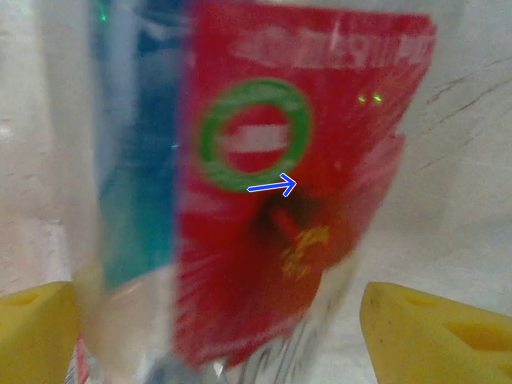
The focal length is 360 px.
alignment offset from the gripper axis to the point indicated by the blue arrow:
Right by 1.3 cm, up by 3.9 cm
